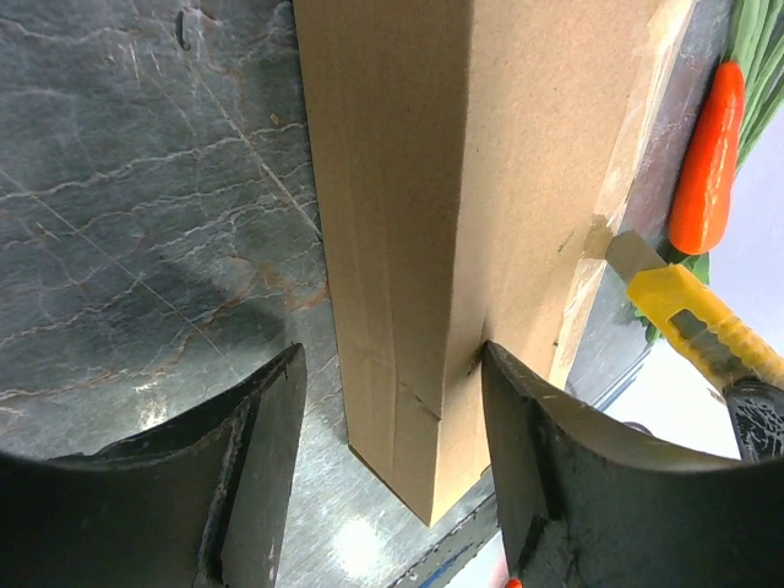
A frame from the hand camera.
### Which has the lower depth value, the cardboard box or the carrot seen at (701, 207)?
The cardboard box.

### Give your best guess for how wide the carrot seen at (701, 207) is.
3.6 cm.

